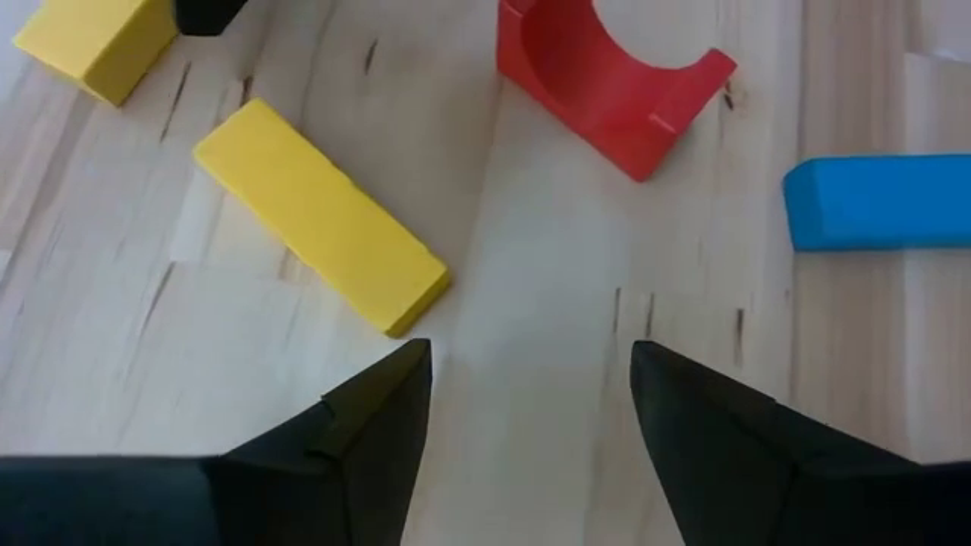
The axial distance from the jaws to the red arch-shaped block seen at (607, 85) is 60 mm.
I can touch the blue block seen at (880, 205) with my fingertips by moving 100 mm to the right, 28 mm up and 40 mm forward.
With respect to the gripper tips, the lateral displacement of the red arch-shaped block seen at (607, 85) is 25 mm to the right.
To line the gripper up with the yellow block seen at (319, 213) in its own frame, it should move 57 mm to the left and 27 mm up.
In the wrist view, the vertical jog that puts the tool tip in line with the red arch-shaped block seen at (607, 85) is 59 mm up.
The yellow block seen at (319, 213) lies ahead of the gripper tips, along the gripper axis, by 34 mm.
